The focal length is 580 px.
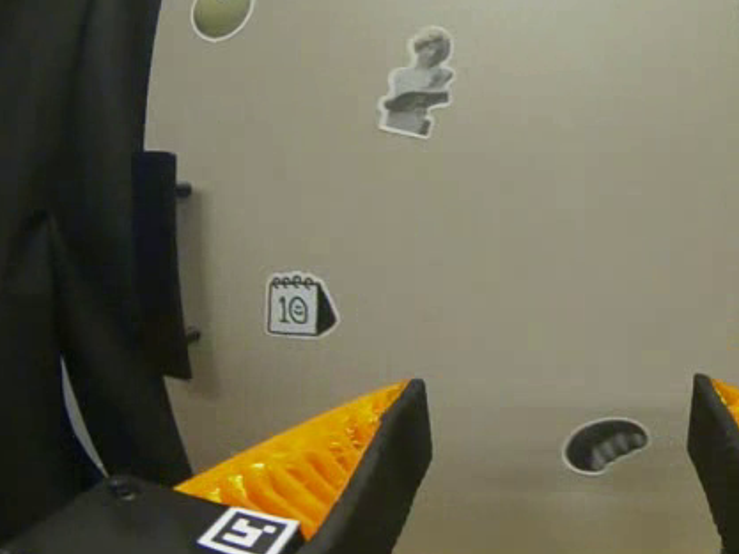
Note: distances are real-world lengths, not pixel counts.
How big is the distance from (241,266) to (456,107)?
0.523ft

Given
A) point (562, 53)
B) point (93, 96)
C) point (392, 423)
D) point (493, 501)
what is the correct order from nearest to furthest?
point (392, 423), point (562, 53), point (493, 501), point (93, 96)

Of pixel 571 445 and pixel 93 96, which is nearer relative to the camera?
pixel 571 445

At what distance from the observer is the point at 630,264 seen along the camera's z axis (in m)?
0.26

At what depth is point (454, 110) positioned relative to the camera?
0.891 feet

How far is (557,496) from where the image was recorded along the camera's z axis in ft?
0.99

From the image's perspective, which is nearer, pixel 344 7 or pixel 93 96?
pixel 344 7

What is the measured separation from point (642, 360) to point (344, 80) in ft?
0.75

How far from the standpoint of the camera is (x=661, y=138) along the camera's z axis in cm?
24.0

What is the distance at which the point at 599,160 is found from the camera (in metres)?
0.25

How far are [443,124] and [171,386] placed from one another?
260mm

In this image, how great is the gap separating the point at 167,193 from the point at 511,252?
7.35 inches

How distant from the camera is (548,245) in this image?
0.27 meters

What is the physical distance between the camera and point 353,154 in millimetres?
293

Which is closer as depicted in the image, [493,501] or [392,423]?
[392,423]

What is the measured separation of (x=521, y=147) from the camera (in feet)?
0.87

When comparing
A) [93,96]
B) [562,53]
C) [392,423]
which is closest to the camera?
[392,423]

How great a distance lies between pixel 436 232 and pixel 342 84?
10.3cm

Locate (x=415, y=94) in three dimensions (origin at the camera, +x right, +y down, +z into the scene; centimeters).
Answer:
(2.1, -10.5, 27.6)

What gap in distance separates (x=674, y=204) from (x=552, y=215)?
0.06m

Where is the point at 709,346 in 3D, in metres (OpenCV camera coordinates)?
(0.168, 0.048, 0.253)

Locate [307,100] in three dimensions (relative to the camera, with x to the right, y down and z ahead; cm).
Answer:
(-3.7, -10.6, 29.7)

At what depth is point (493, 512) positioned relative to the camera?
0.32 m
